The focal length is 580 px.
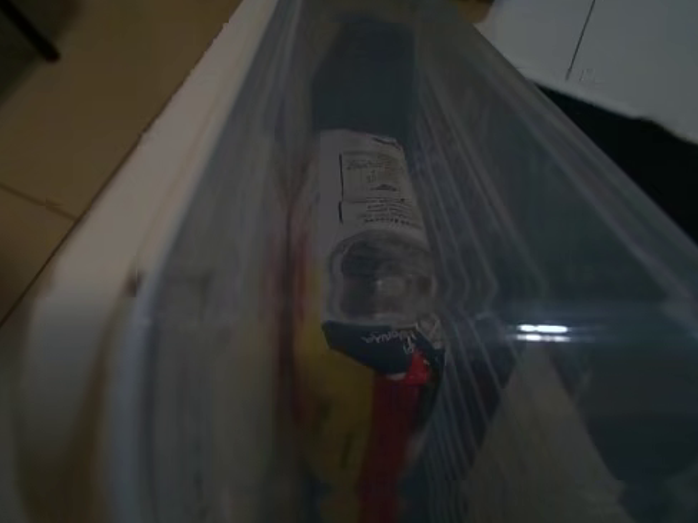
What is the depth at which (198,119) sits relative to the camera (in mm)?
76

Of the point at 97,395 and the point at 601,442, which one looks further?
the point at 601,442

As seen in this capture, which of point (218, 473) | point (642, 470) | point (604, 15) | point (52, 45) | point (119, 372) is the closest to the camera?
point (119, 372)

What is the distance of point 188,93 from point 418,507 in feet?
0.234

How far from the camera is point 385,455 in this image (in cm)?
7.8

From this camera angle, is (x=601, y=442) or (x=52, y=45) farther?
(x=52, y=45)

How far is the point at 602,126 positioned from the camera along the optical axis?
0.971 meters

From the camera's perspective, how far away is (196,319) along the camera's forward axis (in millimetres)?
61

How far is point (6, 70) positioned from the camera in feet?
2.976

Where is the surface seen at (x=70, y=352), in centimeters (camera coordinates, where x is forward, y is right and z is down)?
(4.9, -2.4, 0.8)

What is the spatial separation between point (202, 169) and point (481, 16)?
1135 mm

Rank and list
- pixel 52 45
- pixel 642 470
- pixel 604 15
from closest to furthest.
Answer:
pixel 642 470 < pixel 52 45 < pixel 604 15

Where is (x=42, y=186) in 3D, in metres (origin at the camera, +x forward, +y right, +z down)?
(0.832, -0.452, -0.111)

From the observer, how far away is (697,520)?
99 mm

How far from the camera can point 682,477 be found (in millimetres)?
94

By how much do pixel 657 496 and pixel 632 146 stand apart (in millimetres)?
984

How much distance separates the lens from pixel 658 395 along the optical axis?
0.086 metres

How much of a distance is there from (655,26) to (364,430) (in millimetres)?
1296

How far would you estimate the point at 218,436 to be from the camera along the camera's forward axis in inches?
2.66

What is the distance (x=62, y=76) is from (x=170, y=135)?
0.987m

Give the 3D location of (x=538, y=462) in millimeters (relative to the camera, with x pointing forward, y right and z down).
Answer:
(82, 27, 29)

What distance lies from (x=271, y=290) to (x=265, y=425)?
2.0 centimetres

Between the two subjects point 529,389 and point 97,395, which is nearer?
point 97,395
